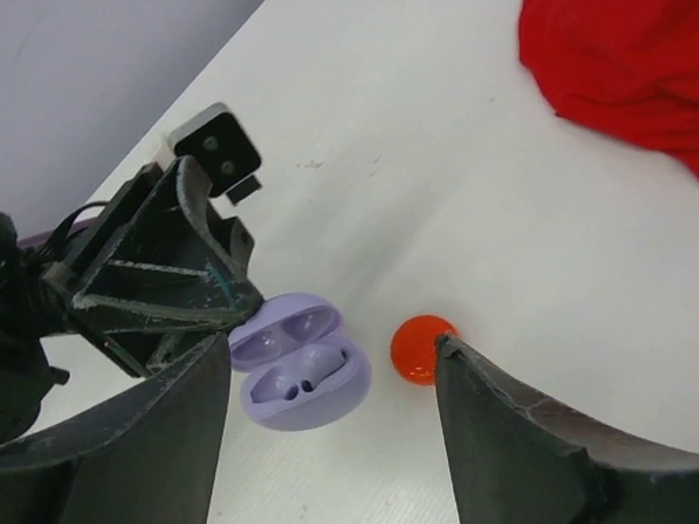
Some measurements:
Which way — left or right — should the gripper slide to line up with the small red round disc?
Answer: right
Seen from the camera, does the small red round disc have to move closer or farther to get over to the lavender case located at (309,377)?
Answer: closer
